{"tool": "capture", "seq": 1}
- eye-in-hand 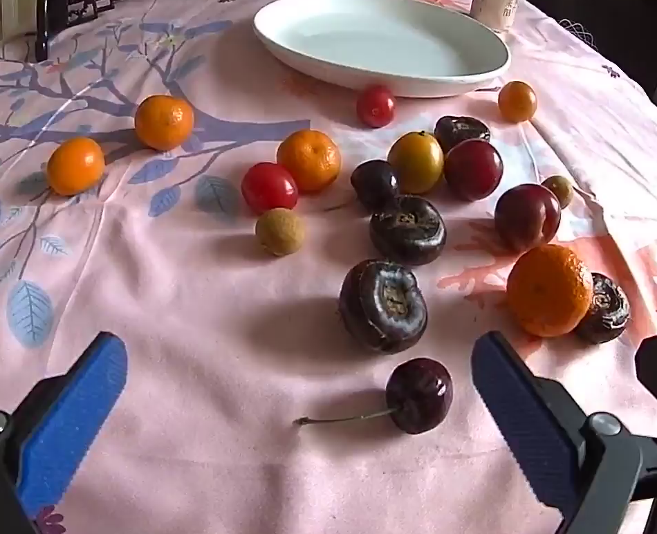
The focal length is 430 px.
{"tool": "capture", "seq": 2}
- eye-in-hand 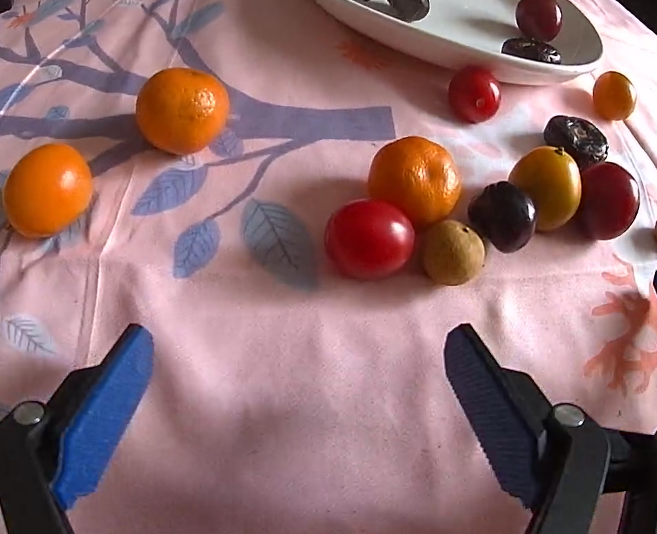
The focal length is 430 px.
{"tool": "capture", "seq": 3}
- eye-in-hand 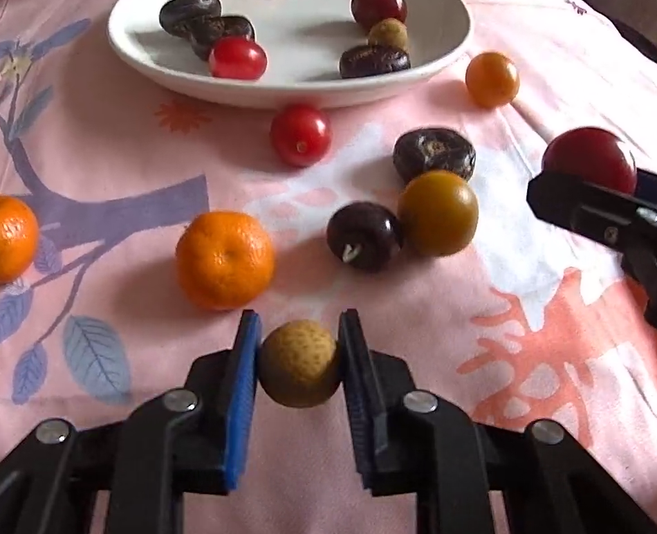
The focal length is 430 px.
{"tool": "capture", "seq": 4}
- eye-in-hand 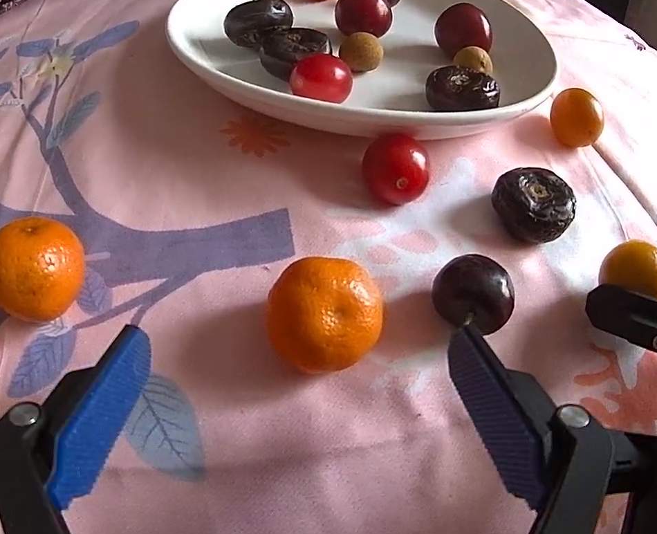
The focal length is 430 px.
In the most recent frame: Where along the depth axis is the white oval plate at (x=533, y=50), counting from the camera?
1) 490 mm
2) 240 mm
2) 240 mm
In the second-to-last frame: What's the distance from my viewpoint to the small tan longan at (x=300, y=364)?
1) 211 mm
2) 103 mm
2) 103 mm
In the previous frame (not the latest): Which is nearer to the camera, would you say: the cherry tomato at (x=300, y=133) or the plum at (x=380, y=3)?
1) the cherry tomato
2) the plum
1) the cherry tomato
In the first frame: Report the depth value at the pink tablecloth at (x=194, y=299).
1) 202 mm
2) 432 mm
1) 202 mm
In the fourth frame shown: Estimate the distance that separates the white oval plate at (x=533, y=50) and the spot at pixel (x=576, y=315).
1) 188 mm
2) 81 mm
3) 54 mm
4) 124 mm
1) 188 mm
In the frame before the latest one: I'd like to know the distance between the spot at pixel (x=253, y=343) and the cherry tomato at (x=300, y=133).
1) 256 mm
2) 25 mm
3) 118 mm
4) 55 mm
3) 118 mm
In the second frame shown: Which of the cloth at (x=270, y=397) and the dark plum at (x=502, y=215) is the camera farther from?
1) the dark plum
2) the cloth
1) the dark plum
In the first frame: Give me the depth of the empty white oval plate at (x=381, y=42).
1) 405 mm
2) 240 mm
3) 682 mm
1) 405 mm
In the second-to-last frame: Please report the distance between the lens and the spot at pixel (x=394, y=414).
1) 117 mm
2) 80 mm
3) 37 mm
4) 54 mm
2) 80 mm
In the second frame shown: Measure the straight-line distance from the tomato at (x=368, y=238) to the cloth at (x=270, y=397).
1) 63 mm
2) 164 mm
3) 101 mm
1) 63 mm
